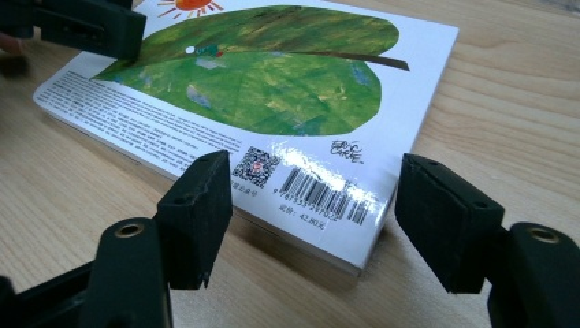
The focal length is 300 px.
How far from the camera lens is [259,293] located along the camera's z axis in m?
0.104

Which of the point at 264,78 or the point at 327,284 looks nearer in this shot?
the point at 327,284

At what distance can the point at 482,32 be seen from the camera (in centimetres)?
16.5

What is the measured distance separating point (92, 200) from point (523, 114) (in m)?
0.196

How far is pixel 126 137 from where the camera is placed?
122 mm

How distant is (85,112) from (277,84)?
3.61 inches

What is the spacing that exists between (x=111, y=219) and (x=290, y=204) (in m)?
0.081

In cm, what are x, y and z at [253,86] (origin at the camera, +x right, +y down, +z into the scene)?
(-1.5, -3.3, 12.8)

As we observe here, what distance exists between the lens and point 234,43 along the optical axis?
15.5cm

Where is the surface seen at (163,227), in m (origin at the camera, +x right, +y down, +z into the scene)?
(-0.028, 0.014, 0.065)

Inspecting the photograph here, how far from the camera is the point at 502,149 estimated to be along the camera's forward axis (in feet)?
0.414

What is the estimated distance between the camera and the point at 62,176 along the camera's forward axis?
0.136m

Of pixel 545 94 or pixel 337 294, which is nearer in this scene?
pixel 337 294

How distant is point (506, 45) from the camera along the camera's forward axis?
0.158 metres

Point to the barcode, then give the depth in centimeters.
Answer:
(322,198), 9.3 centimeters

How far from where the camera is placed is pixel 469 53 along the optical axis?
157mm

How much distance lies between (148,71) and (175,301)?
0.111 metres

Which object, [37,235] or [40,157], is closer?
[37,235]
